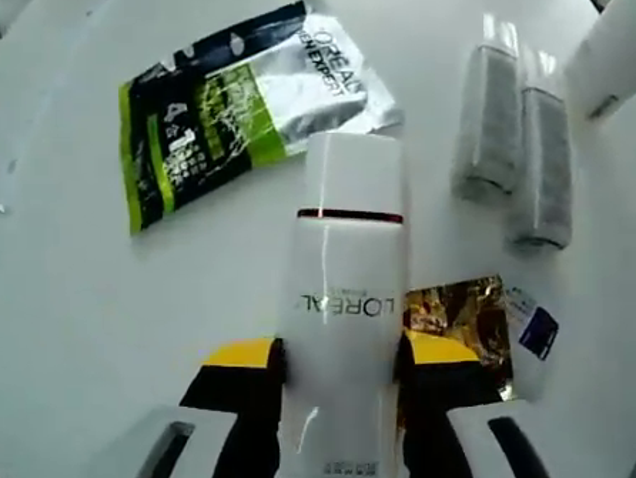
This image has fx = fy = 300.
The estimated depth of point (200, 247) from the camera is 14.0cm.
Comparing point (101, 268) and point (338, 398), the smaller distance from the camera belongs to point (338, 398).
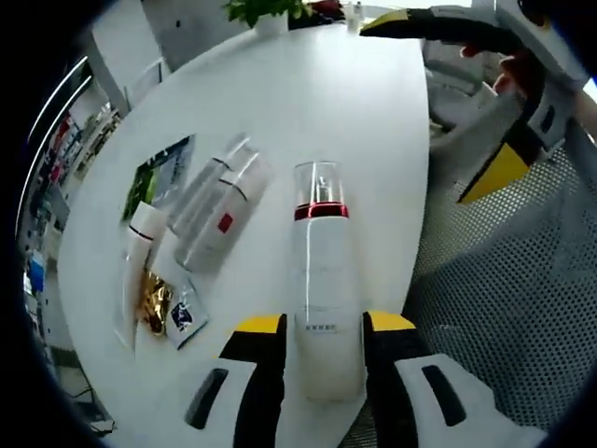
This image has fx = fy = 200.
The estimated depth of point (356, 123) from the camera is 21.0cm.
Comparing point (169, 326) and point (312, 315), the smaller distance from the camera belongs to point (312, 315).
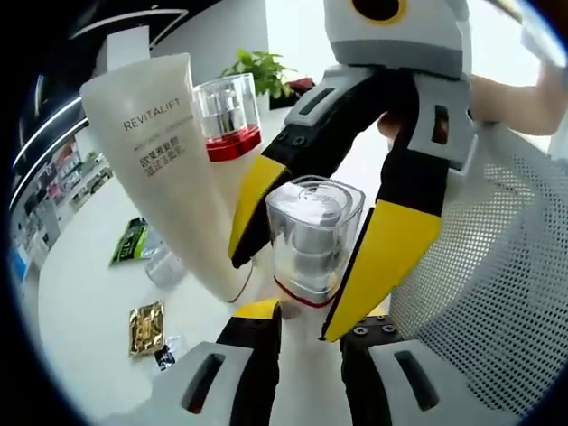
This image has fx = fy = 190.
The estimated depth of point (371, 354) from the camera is 5.1cm.
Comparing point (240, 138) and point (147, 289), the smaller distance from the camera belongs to point (240, 138).
